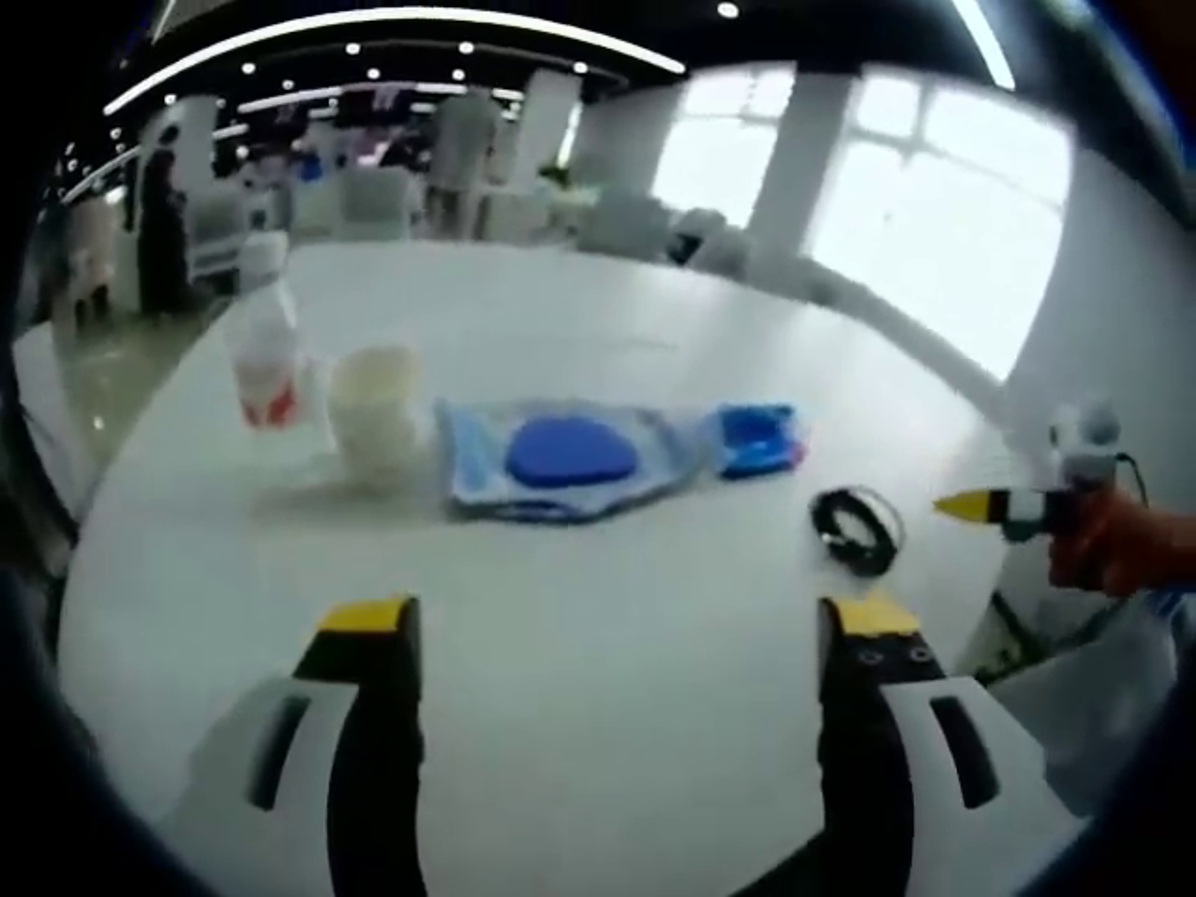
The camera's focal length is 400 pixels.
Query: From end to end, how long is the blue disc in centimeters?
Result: 10.6 cm
